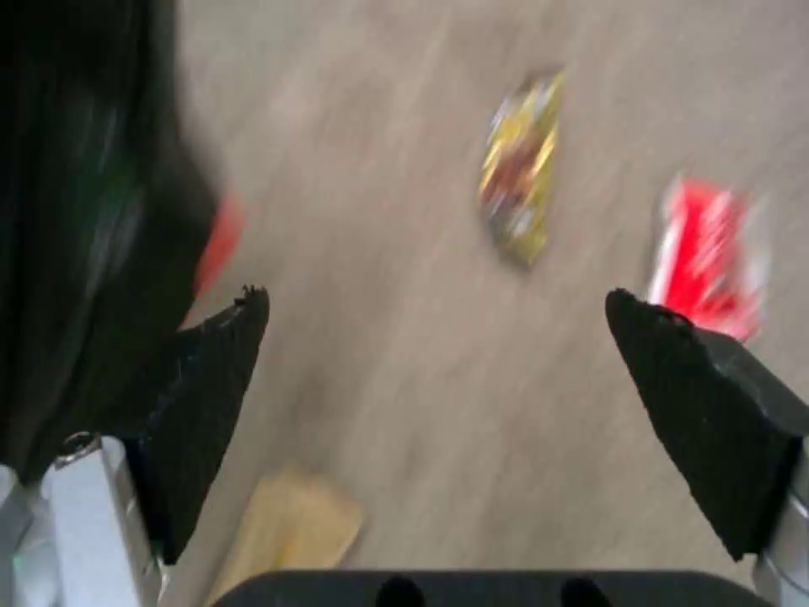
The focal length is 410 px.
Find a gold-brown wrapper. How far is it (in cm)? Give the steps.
Location: (521, 148)
Endpoints: (484, 161), (551, 169)
Size in the image = sqrt((551 - 484)^2 + (169 - 161)^2) = 67 px
True size ≈ 8.0 cm
Depth = focal length * true size / size in the image = 410 * 8.0 / 67 = 49.0 cm
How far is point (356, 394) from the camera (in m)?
0.374
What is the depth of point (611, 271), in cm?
42.6
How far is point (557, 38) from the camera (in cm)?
57.7
